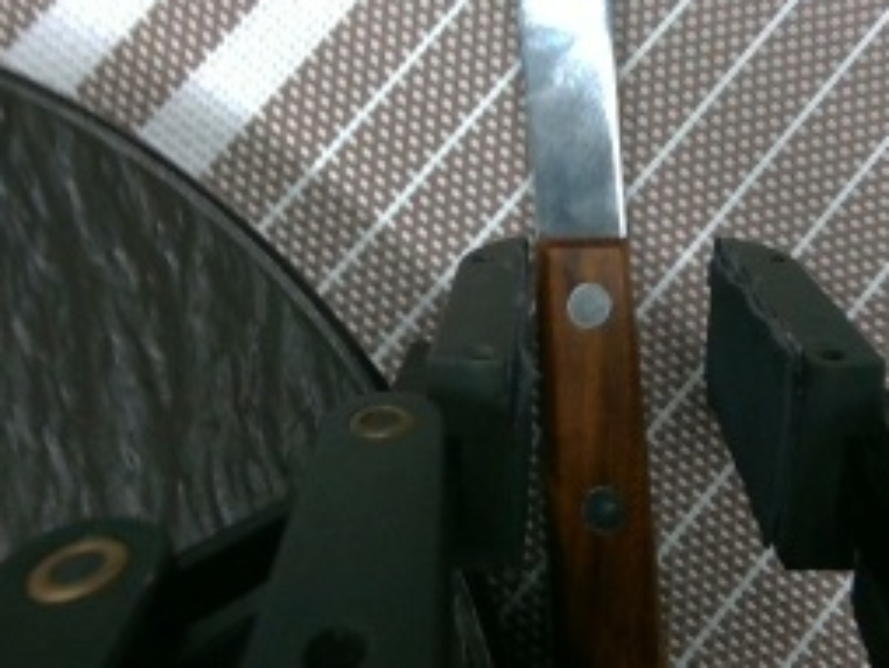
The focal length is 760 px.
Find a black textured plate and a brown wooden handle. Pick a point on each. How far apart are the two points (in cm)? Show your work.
Black textured plate: pixel (89, 365), depth: about 9.5 cm
Brown wooden handle: pixel (603, 554), depth: about 8.5 cm
Gap across the image: about 6.7 cm
Depth gap = 9.5 - 8.5 = 1.0 cm
Total distance = sqrt(gap across the image^2 + depth gap^2) = sqrt(6.7^2 + 1.0^2) = 6.8 cm
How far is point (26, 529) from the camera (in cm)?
9.7
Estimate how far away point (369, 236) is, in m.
0.112
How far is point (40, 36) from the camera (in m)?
0.112
